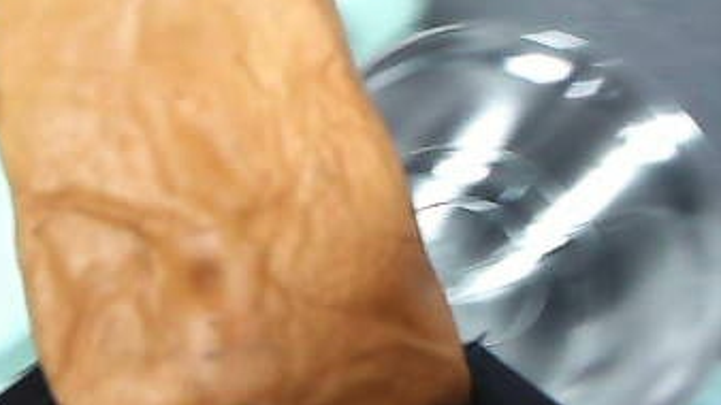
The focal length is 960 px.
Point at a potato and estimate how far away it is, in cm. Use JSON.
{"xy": [216, 237], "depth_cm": 10.3}
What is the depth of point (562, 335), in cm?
36.3
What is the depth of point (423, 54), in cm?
35.0
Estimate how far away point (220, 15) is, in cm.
10.8
